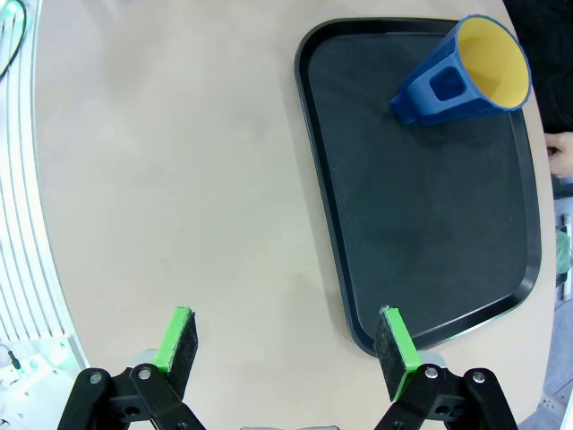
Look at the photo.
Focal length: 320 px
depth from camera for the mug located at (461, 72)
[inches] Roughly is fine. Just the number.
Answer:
7
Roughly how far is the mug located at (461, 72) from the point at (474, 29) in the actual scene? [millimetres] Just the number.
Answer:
55
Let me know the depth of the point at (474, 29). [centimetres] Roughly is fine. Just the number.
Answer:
18
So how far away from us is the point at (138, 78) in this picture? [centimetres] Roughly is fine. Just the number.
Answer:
27
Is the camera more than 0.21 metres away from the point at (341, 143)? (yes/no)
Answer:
yes
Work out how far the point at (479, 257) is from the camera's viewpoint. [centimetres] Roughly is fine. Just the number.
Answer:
32
